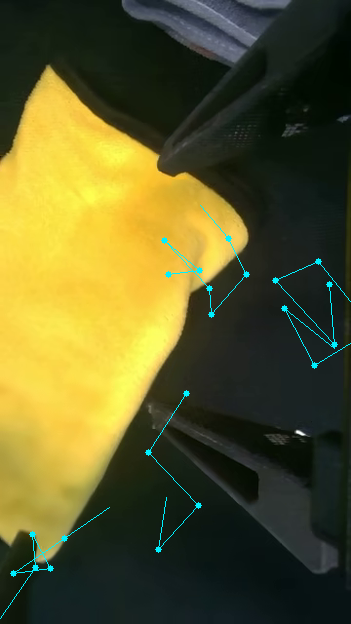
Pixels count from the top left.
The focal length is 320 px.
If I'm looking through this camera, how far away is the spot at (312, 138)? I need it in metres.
About 0.191 metres
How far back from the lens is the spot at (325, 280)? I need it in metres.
About 0.205 metres
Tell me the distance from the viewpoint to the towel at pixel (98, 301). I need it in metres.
About 0.204 metres
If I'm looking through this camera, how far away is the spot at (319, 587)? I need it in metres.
About 0.247 metres
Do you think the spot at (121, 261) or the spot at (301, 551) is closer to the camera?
The spot at (301, 551)
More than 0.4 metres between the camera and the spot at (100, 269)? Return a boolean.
False
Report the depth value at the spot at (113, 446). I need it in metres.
About 0.218 metres
